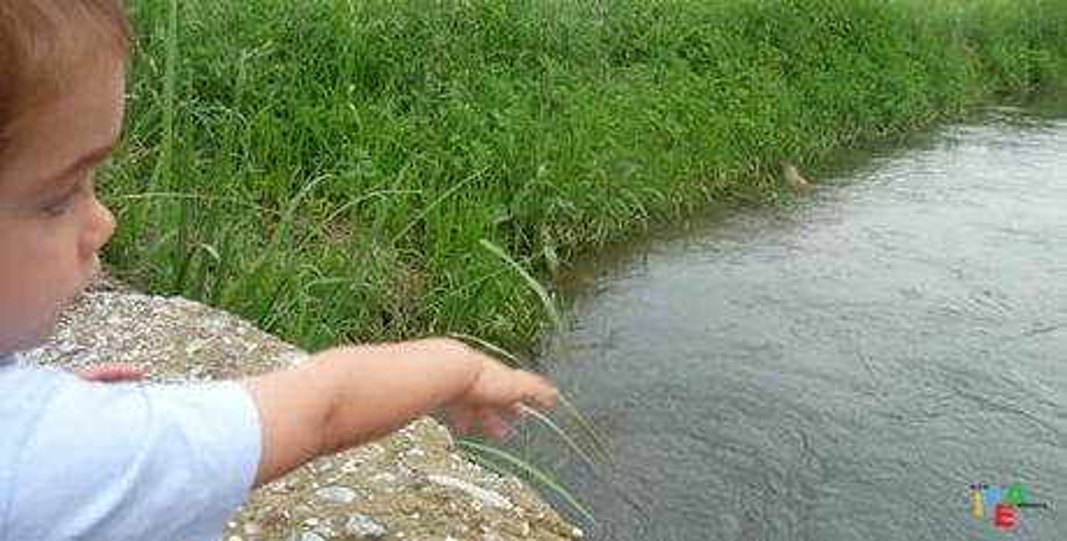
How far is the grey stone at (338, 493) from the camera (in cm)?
234.6
